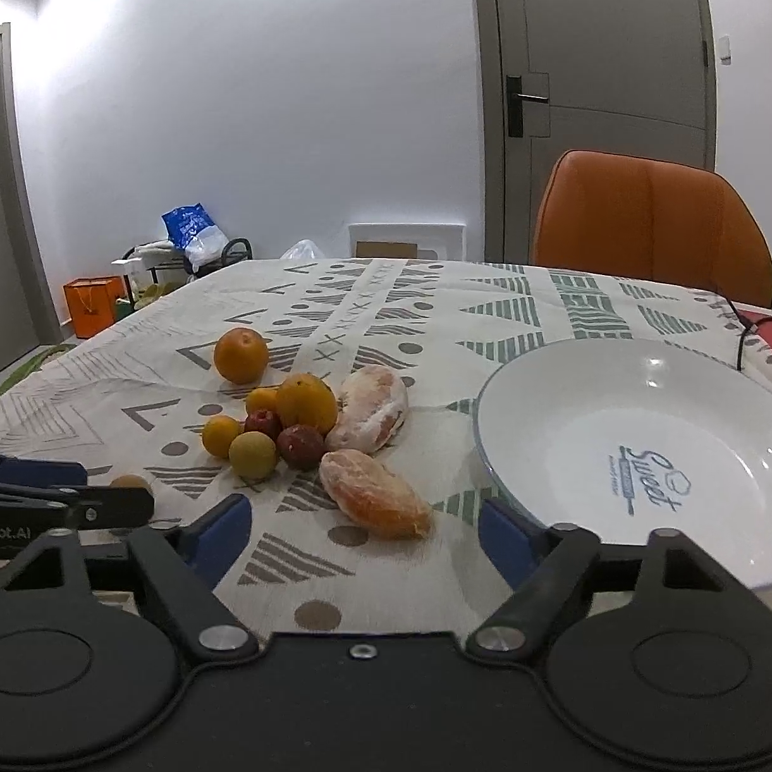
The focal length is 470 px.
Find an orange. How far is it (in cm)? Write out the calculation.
Location: (239, 353)
Endpoints: (241, 327), (241, 384)
Size in the image = 384 - 327 = 57 px
True size ≈ 4.2 cm
Distance from the camera = focal length * true size / size in the image = 470 * 4.2 / 57 = 34.6 cm
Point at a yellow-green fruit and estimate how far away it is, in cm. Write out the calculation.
Location: (253, 450)
Endpoints: (228, 455), (277, 455)
Size in the image = 277 - 228 = 49 px
True size ≈ 2.7 cm
Distance from the camera = focal length * true size / size in the image = 470 * 2.7 / 49 = 25.9 cm
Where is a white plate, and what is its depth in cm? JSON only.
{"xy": [619, 439], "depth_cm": 24.8}
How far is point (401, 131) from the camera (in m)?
1.56
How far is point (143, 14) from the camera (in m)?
1.50
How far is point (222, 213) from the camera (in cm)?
193.4
